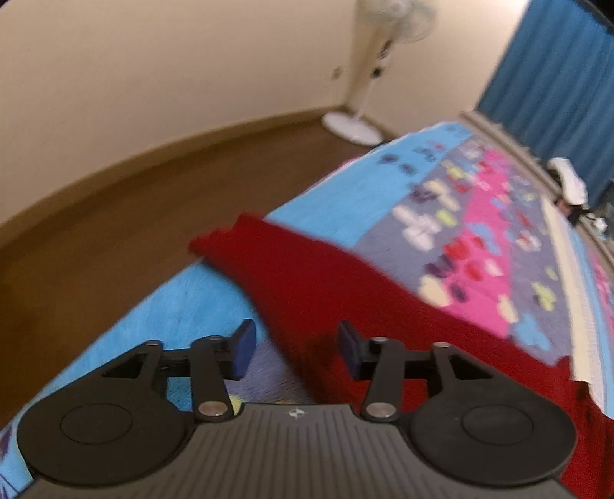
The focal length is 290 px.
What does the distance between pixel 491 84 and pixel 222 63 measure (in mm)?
1948

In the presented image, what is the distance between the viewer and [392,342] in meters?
0.096

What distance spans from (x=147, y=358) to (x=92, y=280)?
74.3 cm

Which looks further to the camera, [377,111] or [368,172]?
[377,111]

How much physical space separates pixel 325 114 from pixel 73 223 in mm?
1496

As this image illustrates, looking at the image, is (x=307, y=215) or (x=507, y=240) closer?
(x=307, y=215)

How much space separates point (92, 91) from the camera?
0.560m

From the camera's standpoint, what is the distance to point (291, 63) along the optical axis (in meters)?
1.146

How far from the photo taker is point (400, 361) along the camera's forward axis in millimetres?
83

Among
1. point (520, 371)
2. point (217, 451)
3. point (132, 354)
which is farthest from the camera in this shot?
point (520, 371)

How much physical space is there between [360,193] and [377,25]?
1.614 m

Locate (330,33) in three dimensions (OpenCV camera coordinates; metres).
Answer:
(0.166, -1.166, 1.153)

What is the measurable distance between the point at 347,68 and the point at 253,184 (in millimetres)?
1072

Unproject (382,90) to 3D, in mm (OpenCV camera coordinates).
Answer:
(518, -1034, 1511)

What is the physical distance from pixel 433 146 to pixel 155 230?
2.487 ft

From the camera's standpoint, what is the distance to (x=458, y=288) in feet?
0.651

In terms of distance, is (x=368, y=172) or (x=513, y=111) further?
(x=513, y=111)

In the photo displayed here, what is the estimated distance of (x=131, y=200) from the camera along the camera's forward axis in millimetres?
823

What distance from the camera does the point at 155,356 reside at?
0.260 ft

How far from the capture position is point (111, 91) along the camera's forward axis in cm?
61.6

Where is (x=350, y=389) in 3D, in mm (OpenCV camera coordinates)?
(24, 62, 123)

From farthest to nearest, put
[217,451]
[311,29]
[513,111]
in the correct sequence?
[513,111] > [311,29] > [217,451]

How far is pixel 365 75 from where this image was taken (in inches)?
56.32
